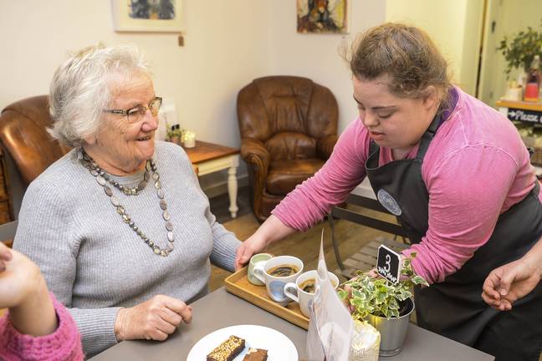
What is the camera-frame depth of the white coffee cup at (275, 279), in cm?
119.3
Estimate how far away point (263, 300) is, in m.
1.194
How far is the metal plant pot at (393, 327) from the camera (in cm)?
97.3
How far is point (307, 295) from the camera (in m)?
1.136
